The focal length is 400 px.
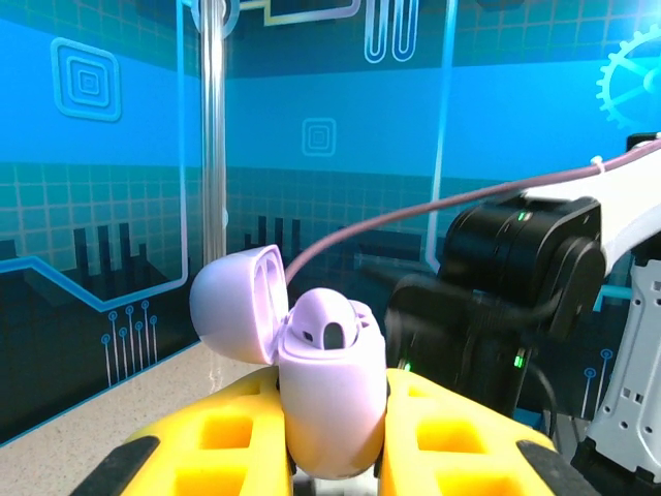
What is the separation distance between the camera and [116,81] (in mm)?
704

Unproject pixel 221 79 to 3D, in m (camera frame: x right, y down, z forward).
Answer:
(-0.240, -0.371, 0.882)

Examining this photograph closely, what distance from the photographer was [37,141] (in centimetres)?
60.0

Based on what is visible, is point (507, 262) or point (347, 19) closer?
point (507, 262)

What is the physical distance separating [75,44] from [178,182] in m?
0.30

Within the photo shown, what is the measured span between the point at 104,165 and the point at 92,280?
20.3cm

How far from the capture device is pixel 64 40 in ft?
2.03

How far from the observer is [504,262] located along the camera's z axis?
8.63 inches

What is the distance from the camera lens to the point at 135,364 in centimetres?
80.9

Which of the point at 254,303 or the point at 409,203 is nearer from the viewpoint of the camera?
the point at 254,303

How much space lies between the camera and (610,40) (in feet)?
1.97

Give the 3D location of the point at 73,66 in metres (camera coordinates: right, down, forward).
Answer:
(-0.411, -0.289, 0.636)

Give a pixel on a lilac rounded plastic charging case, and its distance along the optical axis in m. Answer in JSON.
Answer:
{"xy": [328, 403], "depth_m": 0.067}

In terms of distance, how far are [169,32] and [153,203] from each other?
341 mm

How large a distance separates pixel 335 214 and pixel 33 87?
0.54 metres

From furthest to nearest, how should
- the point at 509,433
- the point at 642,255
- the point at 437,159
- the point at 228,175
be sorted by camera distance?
1. the point at 228,175
2. the point at 437,159
3. the point at 642,255
4. the point at 509,433

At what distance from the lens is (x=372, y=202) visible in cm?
79.6

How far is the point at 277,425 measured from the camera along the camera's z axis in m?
0.07
